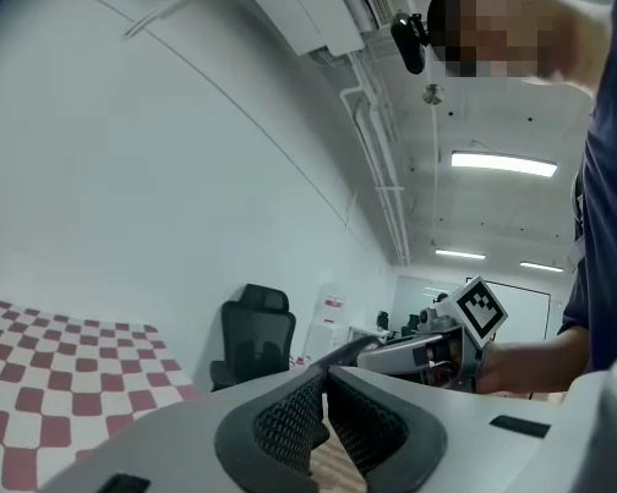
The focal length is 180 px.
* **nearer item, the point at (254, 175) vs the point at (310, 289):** The point at (254, 175).
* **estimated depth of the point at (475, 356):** 0.4 feet.
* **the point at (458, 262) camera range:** 12.3 feet.
